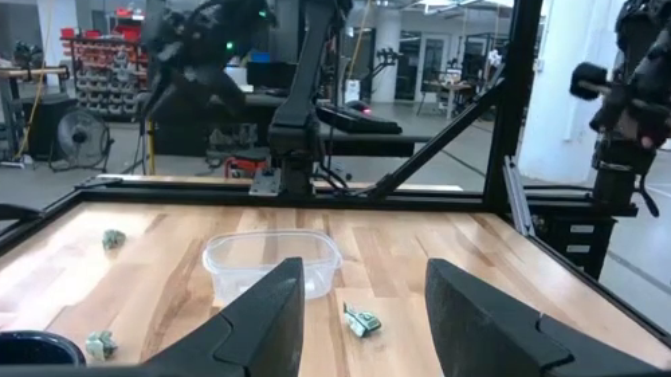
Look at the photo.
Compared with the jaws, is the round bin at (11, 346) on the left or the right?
left

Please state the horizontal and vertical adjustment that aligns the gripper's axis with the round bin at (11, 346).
left 20.9 cm / down 12.2 cm

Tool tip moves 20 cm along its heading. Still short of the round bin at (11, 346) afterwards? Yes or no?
no

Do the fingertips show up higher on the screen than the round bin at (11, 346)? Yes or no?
yes

